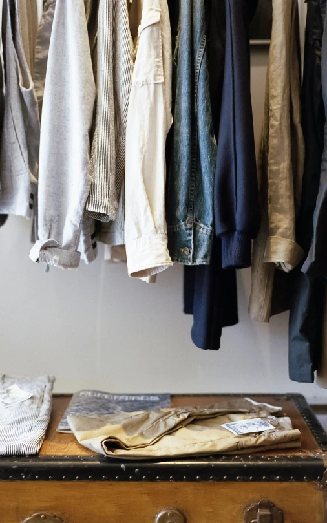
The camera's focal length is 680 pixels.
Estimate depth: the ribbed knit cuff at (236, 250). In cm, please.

144.4 cm

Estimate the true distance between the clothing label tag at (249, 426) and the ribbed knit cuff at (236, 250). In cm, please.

46.2 cm

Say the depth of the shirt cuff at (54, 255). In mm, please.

1481 mm

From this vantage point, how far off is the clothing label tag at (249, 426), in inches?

64.2 in

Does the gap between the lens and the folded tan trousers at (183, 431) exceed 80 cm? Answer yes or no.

yes

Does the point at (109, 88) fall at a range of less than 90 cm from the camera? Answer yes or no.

no

